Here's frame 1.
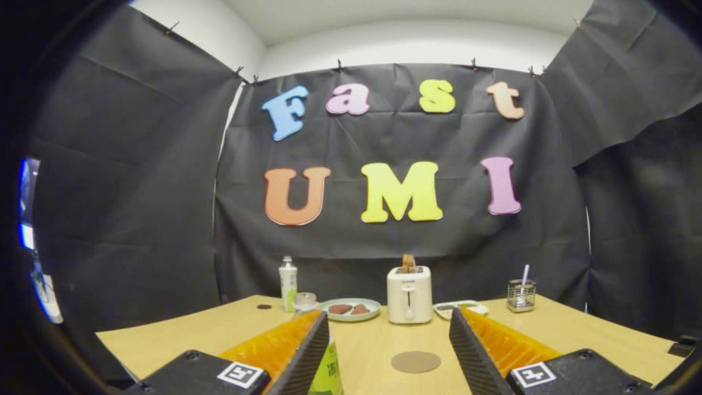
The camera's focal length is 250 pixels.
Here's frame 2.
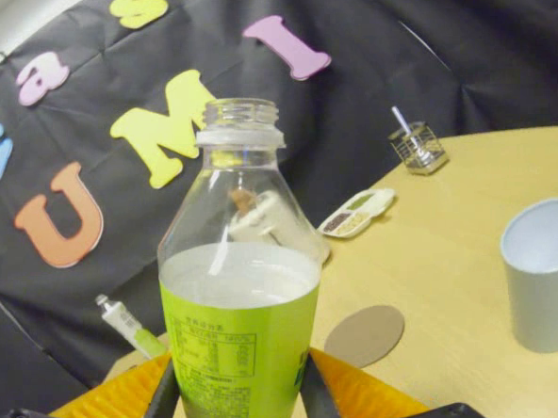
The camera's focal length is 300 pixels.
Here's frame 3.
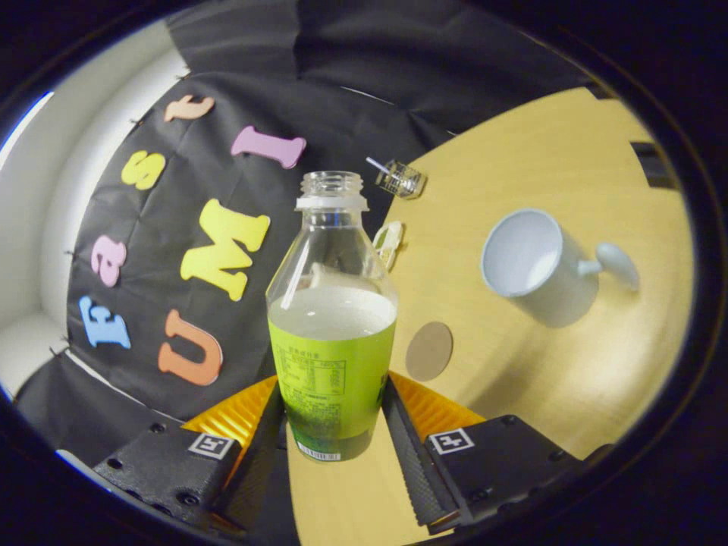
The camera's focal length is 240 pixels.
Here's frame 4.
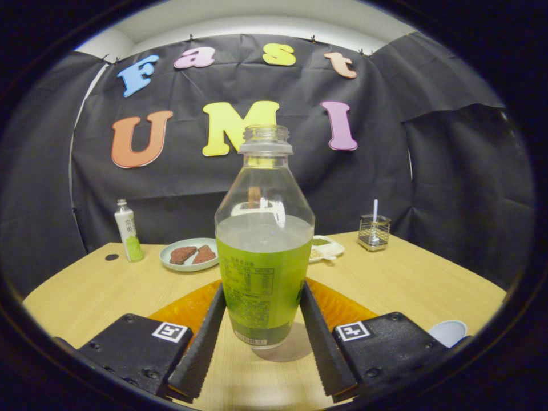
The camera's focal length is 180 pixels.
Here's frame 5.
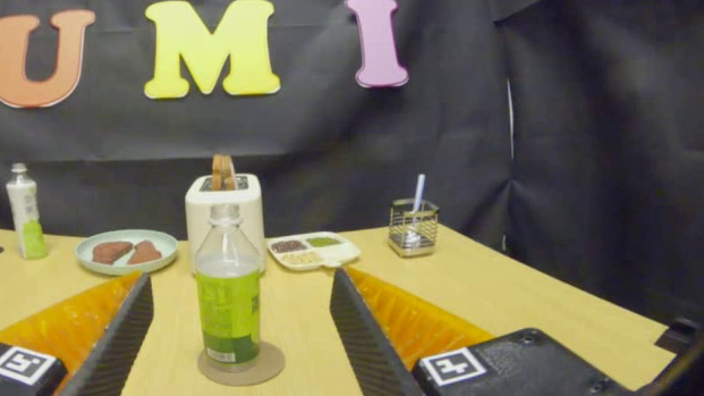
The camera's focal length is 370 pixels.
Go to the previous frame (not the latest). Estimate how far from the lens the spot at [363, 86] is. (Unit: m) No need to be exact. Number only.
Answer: 0.71
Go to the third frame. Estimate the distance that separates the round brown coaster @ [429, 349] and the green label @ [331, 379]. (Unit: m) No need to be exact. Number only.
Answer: 0.29
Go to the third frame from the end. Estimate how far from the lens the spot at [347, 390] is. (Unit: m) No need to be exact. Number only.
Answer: 0.10
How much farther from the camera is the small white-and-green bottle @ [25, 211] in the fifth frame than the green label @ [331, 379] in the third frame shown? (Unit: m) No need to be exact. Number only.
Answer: 0.37
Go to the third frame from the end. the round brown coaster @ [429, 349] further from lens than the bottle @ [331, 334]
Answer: Yep
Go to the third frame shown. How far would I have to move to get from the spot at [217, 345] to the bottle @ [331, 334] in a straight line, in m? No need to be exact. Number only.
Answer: 0.89
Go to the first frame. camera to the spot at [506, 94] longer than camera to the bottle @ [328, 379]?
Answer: Yep
